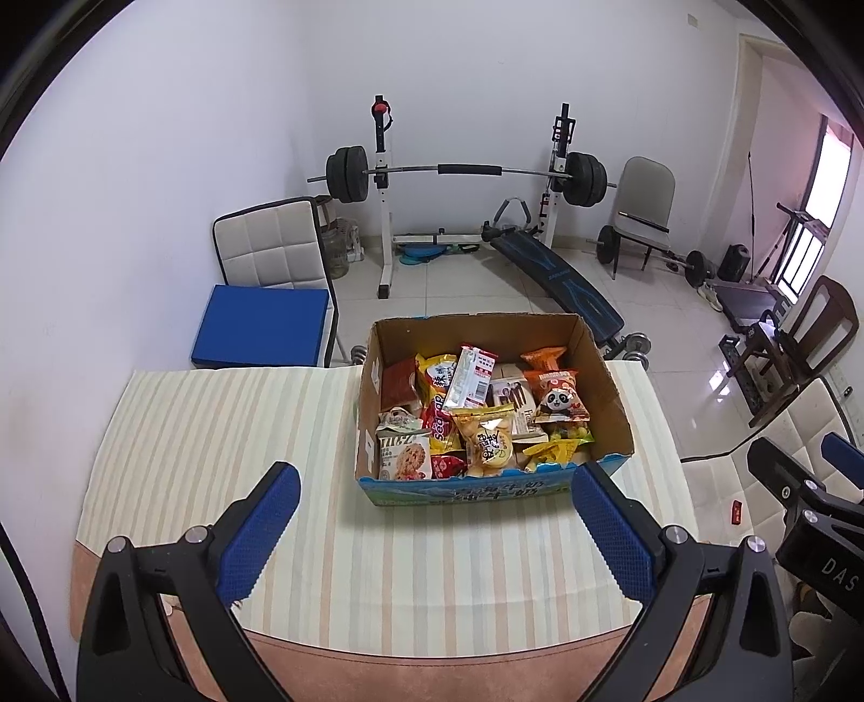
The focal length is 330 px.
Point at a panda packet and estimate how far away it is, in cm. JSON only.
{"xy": [553, 388], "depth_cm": 43.9}
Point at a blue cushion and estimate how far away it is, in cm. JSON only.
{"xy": [247, 325], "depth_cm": 90.8}
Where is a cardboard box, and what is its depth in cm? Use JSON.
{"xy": [505, 335], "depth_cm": 51.2}
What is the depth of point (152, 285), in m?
0.63
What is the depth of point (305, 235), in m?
0.94
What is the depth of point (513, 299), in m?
1.77
